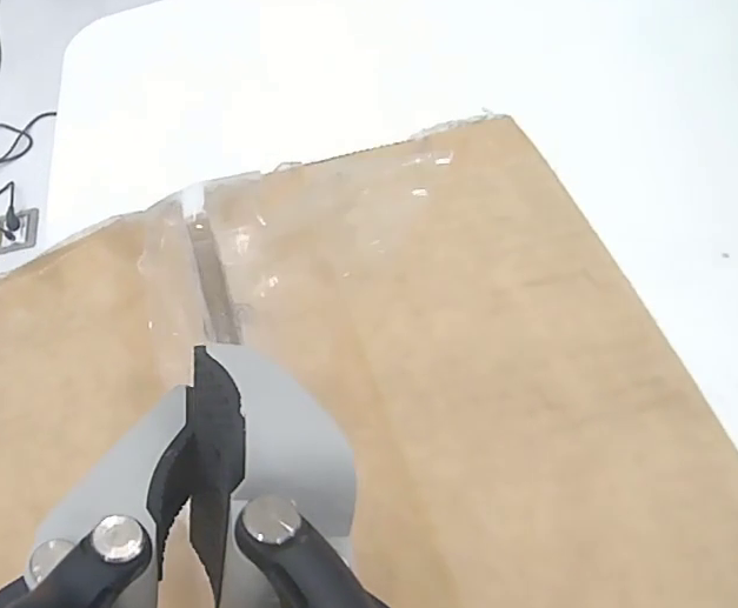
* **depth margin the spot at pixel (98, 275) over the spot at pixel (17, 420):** 0.027 m
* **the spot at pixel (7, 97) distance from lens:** 1.408 m
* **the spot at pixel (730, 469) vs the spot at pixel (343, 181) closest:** the spot at pixel (730, 469)
